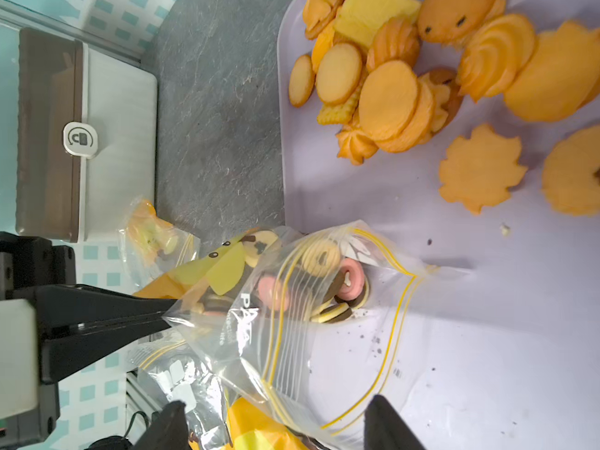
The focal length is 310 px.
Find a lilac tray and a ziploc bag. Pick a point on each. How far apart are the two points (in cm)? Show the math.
Lilac tray: at (565, 402), depth ≈ 15.3 cm
Ziploc bag: at (332, 293), depth ≈ 21.4 cm
Offset in the image plane ≈ 11.2 cm
Depth offset = 21.4 - 15.3 = 6.1 cm
Total distance = √(offset in the image plane² + depth offset²) = √(11.2² + 6.1²) = 12.8 cm
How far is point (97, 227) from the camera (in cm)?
54.8
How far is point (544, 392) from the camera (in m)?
0.159
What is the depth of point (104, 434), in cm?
73.8
